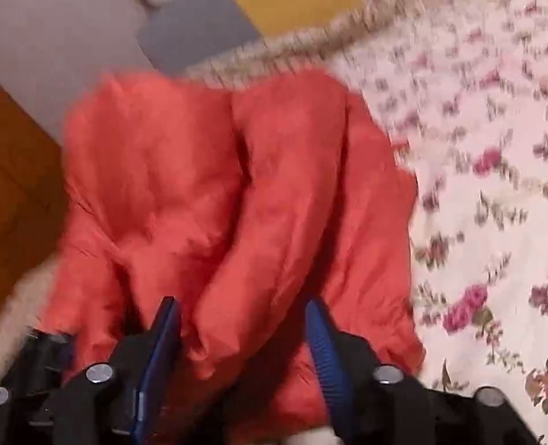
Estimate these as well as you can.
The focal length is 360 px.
Which is farther from the spot the photo was taken from, point (12, 98) or point (203, 47)? Answer in a sentence.
That's point (12, 98).

What's the range from the camera to point (410, 405)? In mm, please. Answer in a sentence.
I'd say 66 mm.

What distance separates point (210, 20) from the camera? In mm, please. Tell me briefly.
1025 mm.

